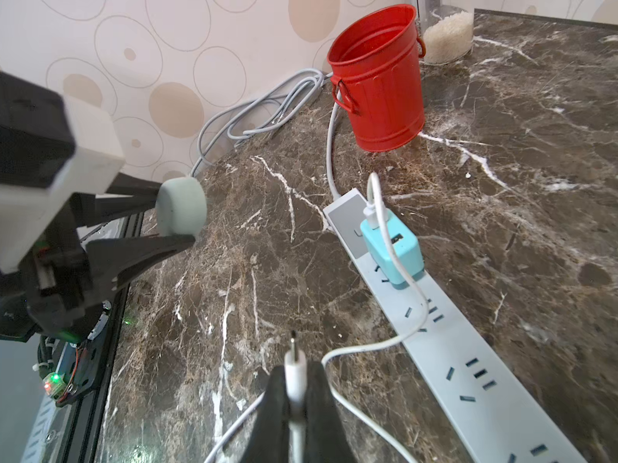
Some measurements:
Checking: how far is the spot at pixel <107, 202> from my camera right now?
Approx. 0.206 m.
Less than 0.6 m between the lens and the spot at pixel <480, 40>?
Yes.
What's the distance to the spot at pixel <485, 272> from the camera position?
Approx. 0.217 m.
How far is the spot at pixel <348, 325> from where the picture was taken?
Approx. 0.238 m.
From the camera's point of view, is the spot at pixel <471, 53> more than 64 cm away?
No.
